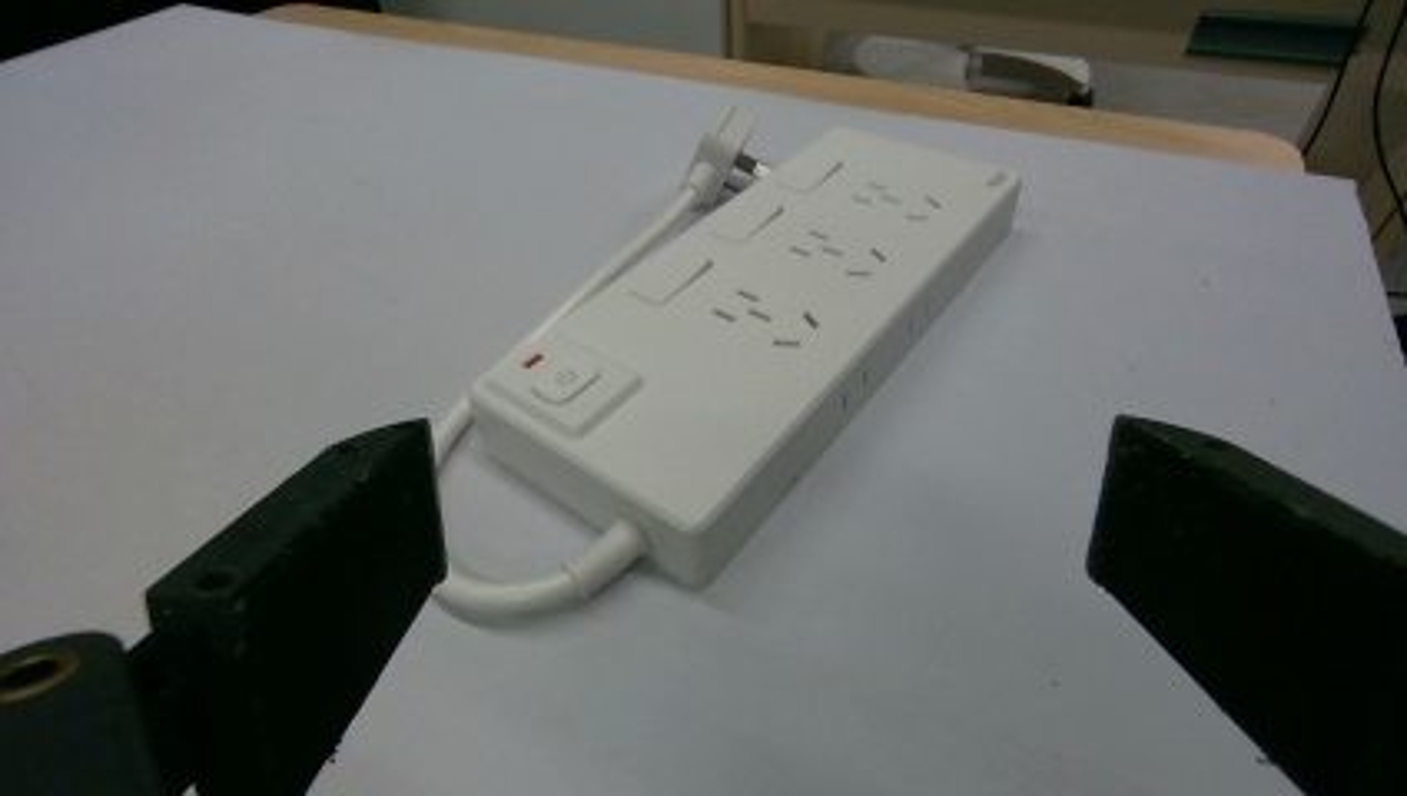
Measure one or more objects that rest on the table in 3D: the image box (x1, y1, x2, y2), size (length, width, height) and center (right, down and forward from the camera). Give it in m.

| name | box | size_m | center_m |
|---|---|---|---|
| white power strip | [471, 129, 1019, 587] | [0.204, 0.085, 0.027] | [0.028, -0.031, 0.246] |

